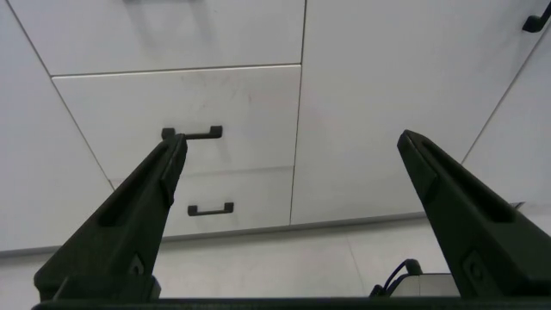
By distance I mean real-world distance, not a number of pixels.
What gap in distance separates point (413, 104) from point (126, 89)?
0.492 meters

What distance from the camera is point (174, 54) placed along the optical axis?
0.412 m

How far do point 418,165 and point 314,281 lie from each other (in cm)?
68.1

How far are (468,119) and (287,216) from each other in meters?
0.436

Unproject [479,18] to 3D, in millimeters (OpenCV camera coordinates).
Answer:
(316, -218, 430)

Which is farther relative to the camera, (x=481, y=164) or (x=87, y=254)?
(x=481, y=164)

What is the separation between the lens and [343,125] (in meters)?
0.530

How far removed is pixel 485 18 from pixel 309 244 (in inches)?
24.12

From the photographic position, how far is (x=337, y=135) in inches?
21.40

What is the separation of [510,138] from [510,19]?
0.928 feet

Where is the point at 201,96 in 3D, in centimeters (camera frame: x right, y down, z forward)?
(-11.5, -10.2, 45.6)

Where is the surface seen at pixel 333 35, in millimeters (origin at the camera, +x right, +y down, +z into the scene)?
(90, -185, 419)

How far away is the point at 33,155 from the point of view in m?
0.488

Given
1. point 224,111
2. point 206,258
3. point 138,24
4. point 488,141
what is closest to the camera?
point 138,24

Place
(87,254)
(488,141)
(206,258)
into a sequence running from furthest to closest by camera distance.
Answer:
1. (206,258)
2. (488,141)
3. (87,254)

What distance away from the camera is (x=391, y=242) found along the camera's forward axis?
0.790 m

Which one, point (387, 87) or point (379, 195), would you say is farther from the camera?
point (379, 195)

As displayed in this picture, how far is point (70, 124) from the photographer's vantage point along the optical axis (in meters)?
0.464

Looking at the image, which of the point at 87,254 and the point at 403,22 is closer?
the point at 87,254

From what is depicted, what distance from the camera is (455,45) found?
0.454 metres

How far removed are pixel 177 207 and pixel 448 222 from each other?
58.4cm

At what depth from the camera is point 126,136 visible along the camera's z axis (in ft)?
1.601

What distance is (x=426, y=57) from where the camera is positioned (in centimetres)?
46.2
